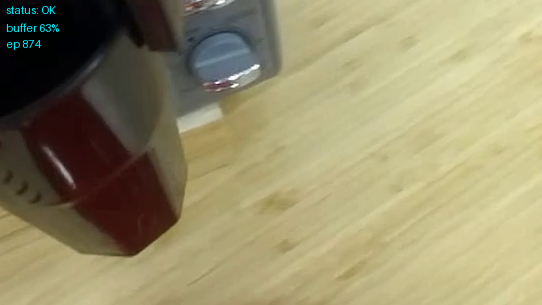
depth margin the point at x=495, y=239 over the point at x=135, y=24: 31.7 cm.
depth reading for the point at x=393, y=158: 50.1 cm.
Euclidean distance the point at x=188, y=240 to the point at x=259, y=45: 14.2 cm.
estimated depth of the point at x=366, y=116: 51.8 cm.
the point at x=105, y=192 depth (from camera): 19.1 cm.
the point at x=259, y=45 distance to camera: 42.6 cm.
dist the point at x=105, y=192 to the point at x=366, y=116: 34.7 cm.
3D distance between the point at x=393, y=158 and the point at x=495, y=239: 8.4 cm.
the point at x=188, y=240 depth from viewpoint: 48.3 cm.
